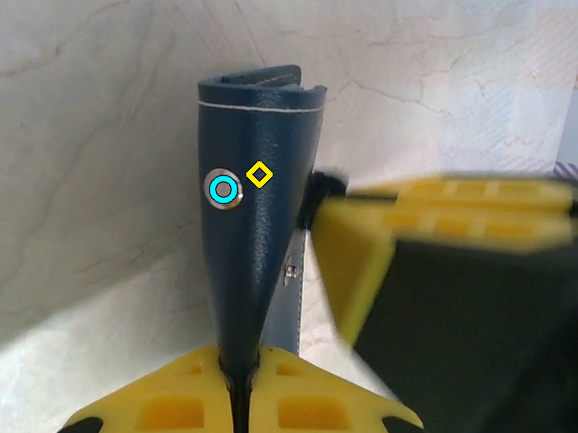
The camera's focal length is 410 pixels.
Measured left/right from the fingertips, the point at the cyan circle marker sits 0.3 centimeters to the left.
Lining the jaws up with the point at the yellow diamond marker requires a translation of 0.3 centimeters to the right and 4.9 centimeters up.
